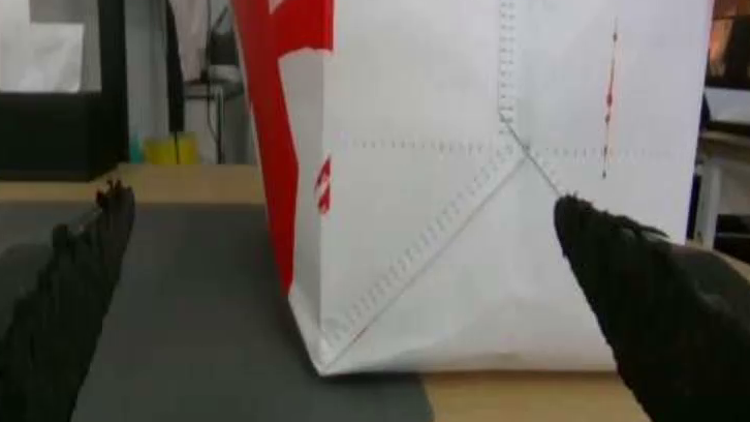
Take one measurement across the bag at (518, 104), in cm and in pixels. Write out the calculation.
Real span: about 24.7 cm
Edges: (251, 104), (701, 104)
Span in pixels = 701 - 251 = 450 px
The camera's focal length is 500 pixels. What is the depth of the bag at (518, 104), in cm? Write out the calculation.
Distance from the camera = focal length * real span / span in pixels = 500 * 24.7 / 450 = 27.4 cm
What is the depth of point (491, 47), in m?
0.251
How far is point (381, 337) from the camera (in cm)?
26.9
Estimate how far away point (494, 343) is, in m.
0.270
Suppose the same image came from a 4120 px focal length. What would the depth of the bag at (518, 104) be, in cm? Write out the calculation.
Distance from the camera = focal length * real span / span in pixels = 4120 * 24.7 / 450 = 226.1 cm
